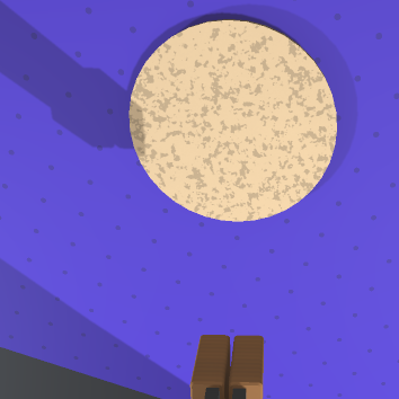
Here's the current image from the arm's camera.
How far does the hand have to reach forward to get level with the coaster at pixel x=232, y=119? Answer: approximately 8.4 cm
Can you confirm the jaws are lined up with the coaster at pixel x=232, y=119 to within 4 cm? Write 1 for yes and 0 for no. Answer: 0
